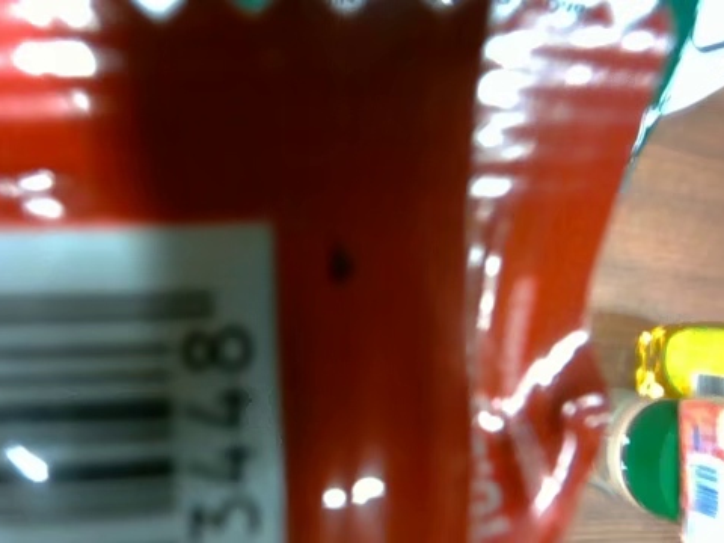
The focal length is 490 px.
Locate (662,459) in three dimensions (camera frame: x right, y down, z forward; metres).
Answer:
(0.159, 0.099, 0.270)

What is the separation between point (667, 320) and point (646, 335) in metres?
0.026

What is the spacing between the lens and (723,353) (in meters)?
0.318

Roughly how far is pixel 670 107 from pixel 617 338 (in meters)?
0.165

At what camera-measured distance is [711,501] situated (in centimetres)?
25.3

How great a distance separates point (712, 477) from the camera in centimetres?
25.3

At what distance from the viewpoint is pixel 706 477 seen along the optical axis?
0.255 m

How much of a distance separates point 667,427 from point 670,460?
1.7cm

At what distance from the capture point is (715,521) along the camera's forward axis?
0.251 m

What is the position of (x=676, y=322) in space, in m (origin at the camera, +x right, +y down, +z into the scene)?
(0.235, 0.038, 0.385)

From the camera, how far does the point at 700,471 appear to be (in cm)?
25.7

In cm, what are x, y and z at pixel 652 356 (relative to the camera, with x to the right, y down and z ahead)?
(20.3, 6.0, 35.9)

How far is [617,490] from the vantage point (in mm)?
292

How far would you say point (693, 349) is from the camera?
13.17 inches

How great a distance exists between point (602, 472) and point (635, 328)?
0.400ft

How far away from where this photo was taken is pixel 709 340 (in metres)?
0.328
